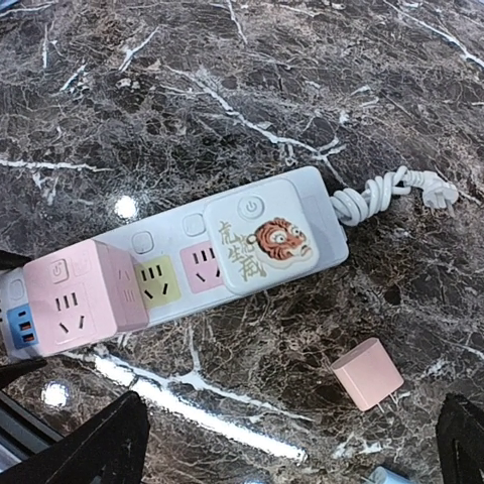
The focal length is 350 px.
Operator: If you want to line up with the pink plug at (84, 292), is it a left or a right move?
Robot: Left.
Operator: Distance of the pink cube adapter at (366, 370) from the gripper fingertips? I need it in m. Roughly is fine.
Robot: 0.16 meters.
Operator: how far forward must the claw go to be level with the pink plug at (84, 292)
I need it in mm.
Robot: 82 millimeters.
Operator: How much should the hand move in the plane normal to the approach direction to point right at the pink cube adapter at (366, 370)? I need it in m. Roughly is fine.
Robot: Right: 0.05 meters and down: 0.10 meters.
